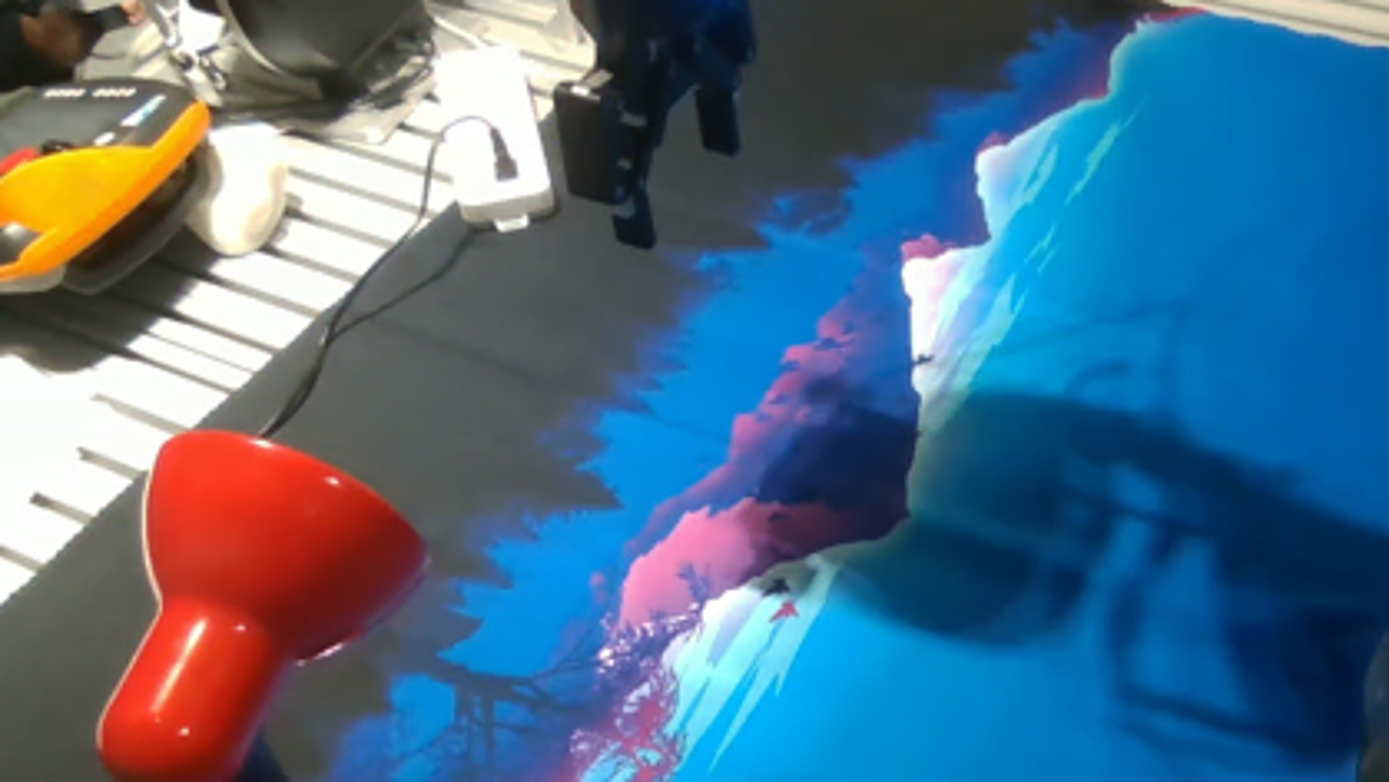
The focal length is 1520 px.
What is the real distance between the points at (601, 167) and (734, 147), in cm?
13.1
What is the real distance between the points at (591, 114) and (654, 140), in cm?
4.7
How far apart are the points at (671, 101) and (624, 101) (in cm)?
2.6
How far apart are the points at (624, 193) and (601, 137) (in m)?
0.047
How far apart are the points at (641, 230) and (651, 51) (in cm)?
9.4
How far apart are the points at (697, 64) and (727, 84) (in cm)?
3.4
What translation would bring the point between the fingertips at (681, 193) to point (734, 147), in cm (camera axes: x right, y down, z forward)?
2.7, -3.0, 1.9
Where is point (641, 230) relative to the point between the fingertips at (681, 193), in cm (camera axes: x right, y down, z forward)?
-1.6, 2.7, -3.9
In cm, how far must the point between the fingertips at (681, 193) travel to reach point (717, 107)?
5.2
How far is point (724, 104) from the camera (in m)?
0.835
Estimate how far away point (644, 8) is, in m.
0.712
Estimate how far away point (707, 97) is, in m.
0.837
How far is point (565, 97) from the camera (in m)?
0.724
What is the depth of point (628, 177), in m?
0.765
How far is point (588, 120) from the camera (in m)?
0.726
